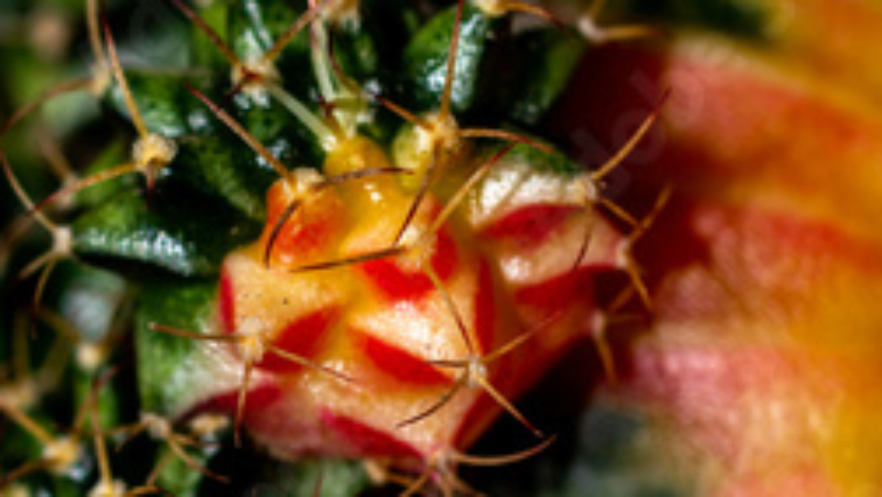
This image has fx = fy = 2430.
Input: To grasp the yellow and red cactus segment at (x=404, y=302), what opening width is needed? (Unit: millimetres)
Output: 15 millimetres.
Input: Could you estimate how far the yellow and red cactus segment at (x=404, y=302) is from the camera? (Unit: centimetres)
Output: 8.2 centimetres.
